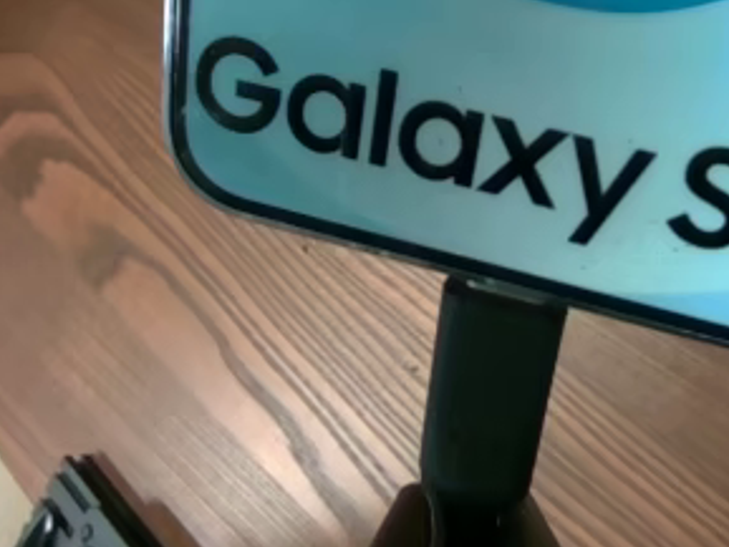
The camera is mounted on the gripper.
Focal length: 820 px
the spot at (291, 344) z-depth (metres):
0.487
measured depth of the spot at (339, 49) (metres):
0.071
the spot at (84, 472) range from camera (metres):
0.553
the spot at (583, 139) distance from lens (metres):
0.067
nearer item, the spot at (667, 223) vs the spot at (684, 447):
spot at (667, 223)
